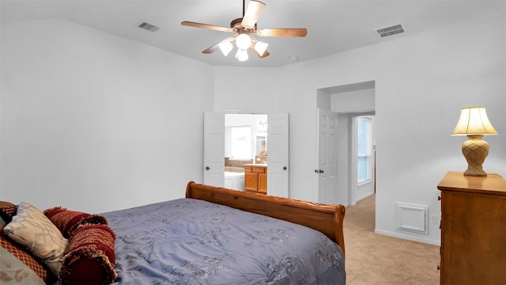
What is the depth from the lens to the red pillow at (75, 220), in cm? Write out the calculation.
Edge pixels: (44, 210), (107, 224)
Physical span across the view ~ 38.3 cm
Span in the image = sqrt((107 - 44)**2 + (224 - 210)**2) = 65 px
Focal length ~ 270 px
Depth = focal length * physical span / span in the image = 270 * 38.3 / 65 = 159.1 cm
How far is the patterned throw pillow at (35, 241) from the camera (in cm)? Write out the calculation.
Edge pixels: (3, 227), (59, 273)
Physical span across the view ~ 32.3 cm
Span in the image = sqrt((59 - 3)**2 + (273 - 227)**2) = 72 px
Depth = focal length * physical span / span in the image = 270 * 32.3 / 72 = 121.1 cm
